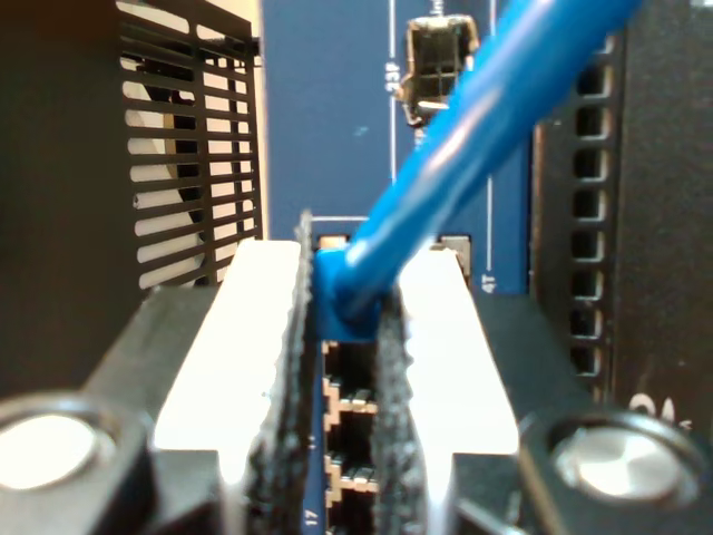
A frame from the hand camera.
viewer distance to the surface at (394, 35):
10.7 cm.
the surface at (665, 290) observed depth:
9.7 cm.
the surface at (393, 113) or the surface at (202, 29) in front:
The surface at (393, 113).
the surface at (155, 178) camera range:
37.5 cm.
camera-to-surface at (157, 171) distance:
37.8 cm.
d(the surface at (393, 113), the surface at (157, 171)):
29.5 cm.
